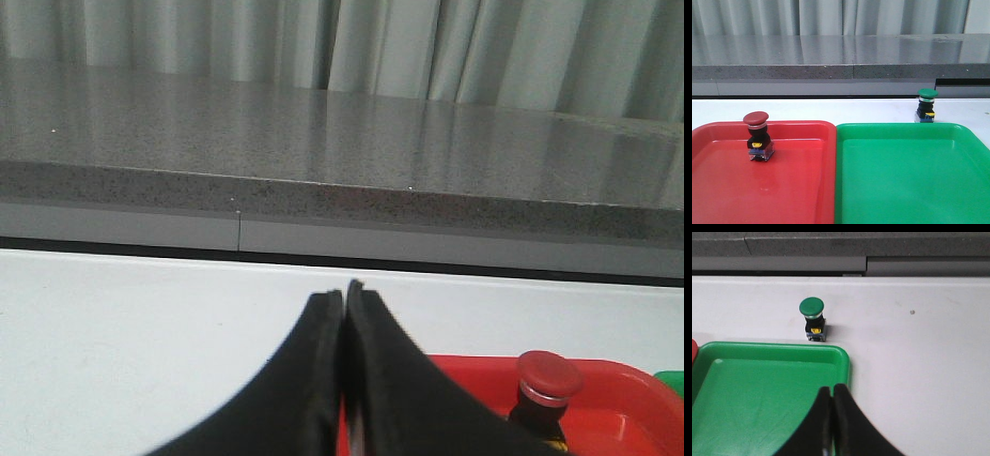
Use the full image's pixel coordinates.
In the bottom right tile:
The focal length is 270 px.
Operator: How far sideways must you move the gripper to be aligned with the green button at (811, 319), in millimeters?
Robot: Left: 35 millimeters.
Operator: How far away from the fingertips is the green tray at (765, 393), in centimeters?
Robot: 32.3 centimeters.
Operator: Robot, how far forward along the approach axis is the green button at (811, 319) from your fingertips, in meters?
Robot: 0.302 meters.
